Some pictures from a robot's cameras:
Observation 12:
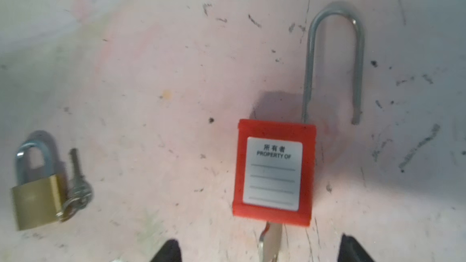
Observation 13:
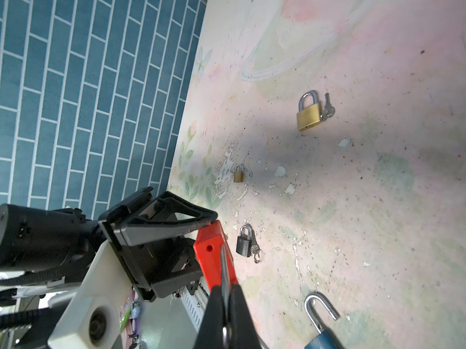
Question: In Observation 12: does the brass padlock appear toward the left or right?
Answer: Left.

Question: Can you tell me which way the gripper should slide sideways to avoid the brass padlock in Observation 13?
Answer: Left.

